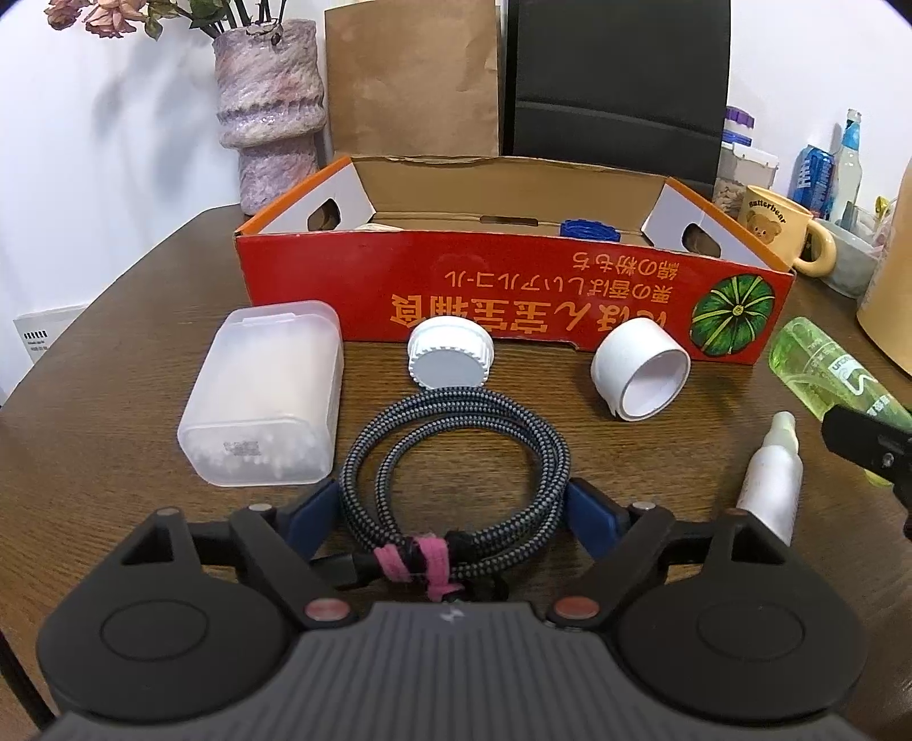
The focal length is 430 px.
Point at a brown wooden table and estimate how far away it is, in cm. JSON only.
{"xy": [114, 399], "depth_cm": 20.5}
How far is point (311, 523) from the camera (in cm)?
12.0
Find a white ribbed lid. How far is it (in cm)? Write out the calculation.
Location: (451, 360)
Opposite edges: (407, 354), (493, 349)
Apparent size = √((493 - 407)² + (354 - 349)²) = 86 px
Physical size ≈ 3.9 cm
Depth = focal length · physical size / apparent size = 430 · 3.9 / 86 = 19.5 cm
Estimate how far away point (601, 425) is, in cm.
19.3
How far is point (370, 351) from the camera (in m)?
0.24
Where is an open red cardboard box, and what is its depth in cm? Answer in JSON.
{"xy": [513, 295], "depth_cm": 21.5}
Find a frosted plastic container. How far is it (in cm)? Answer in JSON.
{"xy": [264, 393], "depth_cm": 15.7}
